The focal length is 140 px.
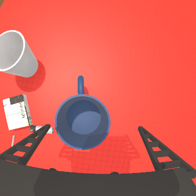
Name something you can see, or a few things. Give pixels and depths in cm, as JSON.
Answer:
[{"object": "bolt", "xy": [13, 140], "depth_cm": 27.2}, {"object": "cup", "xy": [10, 53], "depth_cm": 24.1}, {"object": "battery", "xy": [36, 127], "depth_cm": 27.2}, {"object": "mug", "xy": [82, 120], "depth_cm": 29.1}, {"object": "box", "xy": [17, 112], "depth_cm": 26.1}]

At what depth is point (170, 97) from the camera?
1.041 ft

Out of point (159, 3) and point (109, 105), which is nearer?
point (109, 105)

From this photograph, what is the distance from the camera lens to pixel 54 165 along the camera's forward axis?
0.28m

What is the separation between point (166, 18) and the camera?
334 mm

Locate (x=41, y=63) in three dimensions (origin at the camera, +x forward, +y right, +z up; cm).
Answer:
(29.4, -12.9, 7.8)

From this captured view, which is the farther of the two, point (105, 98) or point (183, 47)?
point (183, 47)

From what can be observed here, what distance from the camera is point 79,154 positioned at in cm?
28.9

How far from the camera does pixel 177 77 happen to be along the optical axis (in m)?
0.32

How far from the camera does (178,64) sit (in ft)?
1.07

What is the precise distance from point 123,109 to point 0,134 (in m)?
0.30

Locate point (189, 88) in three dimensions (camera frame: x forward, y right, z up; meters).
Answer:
(0.325, 0.248, 0.025)

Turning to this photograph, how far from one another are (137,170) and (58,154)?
0.614 feet

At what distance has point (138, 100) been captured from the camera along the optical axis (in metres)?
0.31

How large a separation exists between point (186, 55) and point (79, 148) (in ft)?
1.21

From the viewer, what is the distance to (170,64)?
0.32 m

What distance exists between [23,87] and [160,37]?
0.36 meters
